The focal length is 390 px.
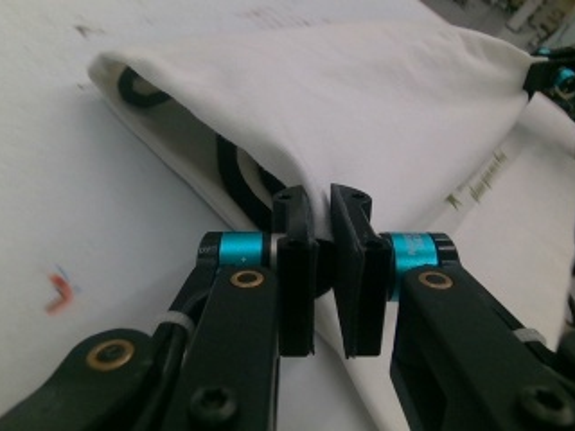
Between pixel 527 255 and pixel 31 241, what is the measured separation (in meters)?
0.25

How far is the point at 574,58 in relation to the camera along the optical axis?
0.33 meters

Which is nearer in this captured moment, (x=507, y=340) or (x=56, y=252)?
(x=507, y=340)

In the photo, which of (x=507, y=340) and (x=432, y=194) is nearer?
(x=507, y=340)

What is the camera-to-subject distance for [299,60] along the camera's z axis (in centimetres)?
20.8

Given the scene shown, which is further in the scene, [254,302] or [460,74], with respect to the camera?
[460,74]

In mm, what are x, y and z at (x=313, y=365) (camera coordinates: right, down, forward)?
(9, 50, 129)

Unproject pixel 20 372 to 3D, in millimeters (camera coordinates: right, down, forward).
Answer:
(-65, 38, 94)

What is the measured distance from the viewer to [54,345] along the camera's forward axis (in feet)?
0.33

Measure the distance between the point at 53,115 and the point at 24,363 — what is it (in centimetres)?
9.3

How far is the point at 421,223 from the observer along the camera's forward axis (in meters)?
0.20

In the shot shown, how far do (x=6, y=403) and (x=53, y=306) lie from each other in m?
0.03

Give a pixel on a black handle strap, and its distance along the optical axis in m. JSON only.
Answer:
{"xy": [230, 175], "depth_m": 0.158}

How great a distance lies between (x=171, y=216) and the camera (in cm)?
14.1

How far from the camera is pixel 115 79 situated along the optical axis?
0.496 ft

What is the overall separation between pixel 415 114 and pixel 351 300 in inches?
7.15

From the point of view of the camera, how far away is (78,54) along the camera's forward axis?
17.3 cm

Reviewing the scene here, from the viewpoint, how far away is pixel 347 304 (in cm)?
8.9
